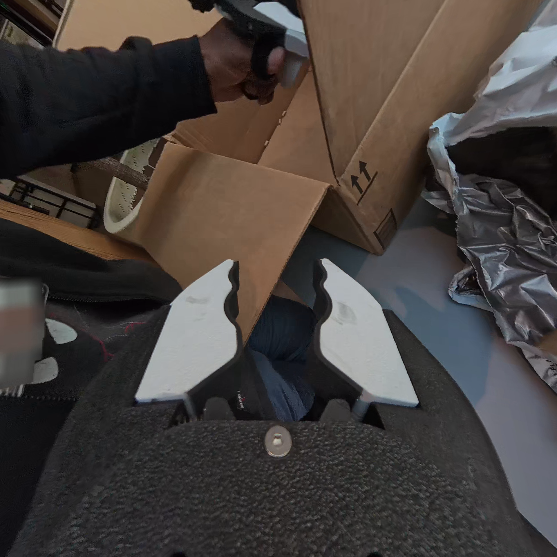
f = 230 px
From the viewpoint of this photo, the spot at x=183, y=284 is 30.2 centimetres away.
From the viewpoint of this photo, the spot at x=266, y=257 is 23.8 centimetres away.
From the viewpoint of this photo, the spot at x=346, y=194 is 22.3 centimetres away.
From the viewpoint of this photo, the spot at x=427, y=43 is 18.7 centimetres away.
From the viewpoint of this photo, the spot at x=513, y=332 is 26.7 centimetres away.
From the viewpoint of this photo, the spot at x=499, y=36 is 25.3 centimetres away.
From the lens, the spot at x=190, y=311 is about 8.9 centimetres away.
